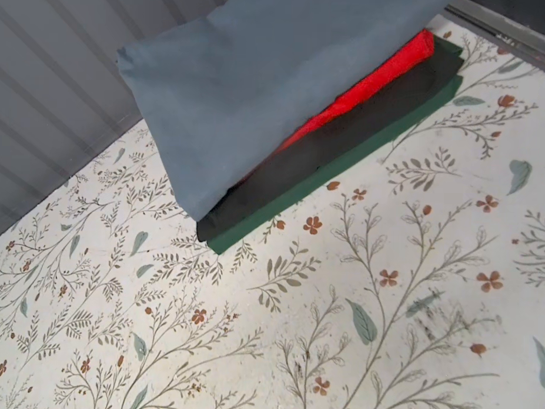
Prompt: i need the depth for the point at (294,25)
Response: 35.2 centimeters

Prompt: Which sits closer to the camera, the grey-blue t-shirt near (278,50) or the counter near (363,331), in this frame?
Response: the counter

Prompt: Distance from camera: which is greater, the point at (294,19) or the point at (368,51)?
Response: the point at (294,19)

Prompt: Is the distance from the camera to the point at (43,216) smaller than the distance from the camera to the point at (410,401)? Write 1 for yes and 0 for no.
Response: 0

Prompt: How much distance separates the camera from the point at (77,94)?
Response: 54.3 centimeters

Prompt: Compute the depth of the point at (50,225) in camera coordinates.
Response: 54.1 centimeters

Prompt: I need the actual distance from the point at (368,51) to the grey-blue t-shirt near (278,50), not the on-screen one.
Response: 7.9 centimeters

